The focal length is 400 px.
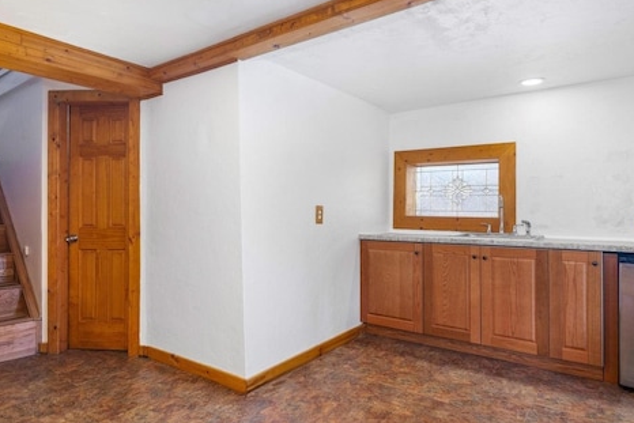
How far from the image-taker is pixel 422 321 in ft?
11.6

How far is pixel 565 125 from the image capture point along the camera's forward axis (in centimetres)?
340

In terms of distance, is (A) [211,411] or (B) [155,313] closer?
(A) [211,411]

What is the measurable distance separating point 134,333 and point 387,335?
7.32 feet

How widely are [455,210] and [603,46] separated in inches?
73.6

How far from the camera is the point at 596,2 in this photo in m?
2.02

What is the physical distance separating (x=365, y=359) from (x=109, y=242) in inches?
94.5

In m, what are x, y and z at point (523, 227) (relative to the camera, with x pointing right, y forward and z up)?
(1.86, 3.59, -0.15)

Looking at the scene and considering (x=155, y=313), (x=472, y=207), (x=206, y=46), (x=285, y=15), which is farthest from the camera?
(x=472, y=207)

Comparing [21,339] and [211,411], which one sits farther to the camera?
[21,339]

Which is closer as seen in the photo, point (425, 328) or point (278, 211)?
point (278, 211)

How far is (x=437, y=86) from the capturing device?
3.41 meters

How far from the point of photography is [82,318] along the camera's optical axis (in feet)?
11.6

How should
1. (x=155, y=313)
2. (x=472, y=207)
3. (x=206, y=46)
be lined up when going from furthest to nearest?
(x=472, y=207) → (x=155, y=313) → (x=206, y=46)

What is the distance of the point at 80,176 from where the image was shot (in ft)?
11.6

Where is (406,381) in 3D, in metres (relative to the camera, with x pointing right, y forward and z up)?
(0.63, 2.82, -1.19)

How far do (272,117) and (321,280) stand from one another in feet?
4.58

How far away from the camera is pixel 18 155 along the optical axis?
3968 millimetres

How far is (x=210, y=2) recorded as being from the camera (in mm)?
2059

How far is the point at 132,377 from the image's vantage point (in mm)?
2939

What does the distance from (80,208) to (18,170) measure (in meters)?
1.04

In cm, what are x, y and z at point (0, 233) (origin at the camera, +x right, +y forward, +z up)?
(-314, 399, -22)

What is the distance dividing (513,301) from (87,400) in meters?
3.09
